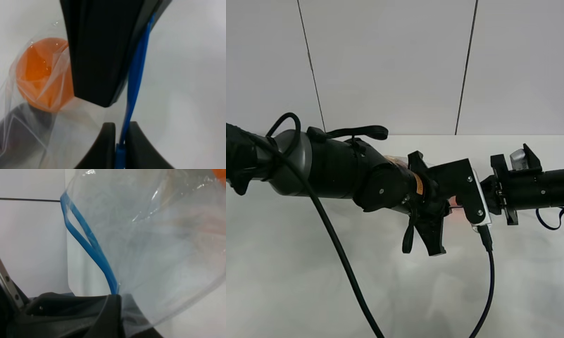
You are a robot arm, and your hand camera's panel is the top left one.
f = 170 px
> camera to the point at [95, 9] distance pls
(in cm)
8.1 centimetres, roughly.
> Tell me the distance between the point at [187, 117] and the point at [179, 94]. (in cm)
Roughly 2.3 centimetres.
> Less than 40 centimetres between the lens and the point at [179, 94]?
Yes
